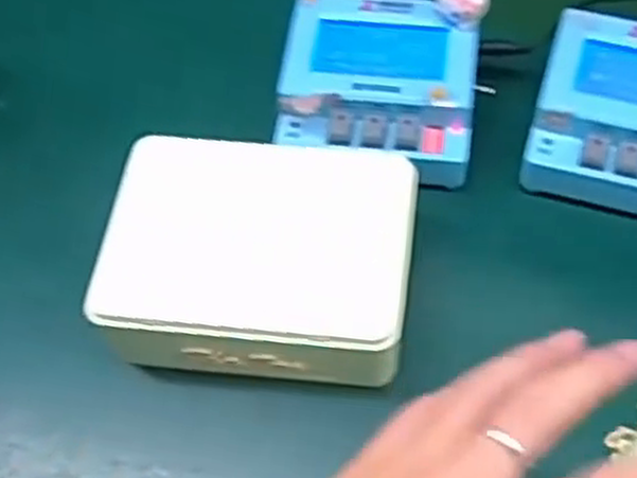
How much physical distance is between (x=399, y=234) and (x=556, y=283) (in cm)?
9.7

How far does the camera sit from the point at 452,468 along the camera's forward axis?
247 mm

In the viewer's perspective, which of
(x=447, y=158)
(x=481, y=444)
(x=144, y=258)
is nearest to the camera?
(x=481, y=444)

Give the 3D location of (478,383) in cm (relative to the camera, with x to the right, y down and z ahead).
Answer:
(5.2, 4.7, 27.2)

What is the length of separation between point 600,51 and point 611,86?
0.026 metres

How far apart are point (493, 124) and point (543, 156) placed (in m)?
0.041

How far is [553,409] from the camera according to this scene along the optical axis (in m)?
0.253

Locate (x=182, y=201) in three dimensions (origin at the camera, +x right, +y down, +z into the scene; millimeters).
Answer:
(-65, -18, 412)

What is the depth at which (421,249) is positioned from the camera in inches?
17.38

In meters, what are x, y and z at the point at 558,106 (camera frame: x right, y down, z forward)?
(0.123, -0.068, 0.429)

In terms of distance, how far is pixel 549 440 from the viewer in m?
0.246

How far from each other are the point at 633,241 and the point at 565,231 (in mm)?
36

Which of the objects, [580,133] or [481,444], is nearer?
[481,444]

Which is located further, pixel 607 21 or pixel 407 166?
pixel 607 21

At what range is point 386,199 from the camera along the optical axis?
0.402 m

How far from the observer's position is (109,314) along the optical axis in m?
0.388

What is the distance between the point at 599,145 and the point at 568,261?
0.062 metres

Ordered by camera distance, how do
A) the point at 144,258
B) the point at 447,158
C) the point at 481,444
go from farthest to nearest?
1. the point at 447,158
2. the point at 144,258
3. the point at 481,444

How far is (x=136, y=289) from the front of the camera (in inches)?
15.46

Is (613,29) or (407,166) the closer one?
(407,166)

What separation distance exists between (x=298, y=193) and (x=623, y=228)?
0.573 ft

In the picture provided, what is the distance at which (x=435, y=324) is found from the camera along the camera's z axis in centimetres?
42.2

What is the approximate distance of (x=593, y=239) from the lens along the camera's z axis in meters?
0.439
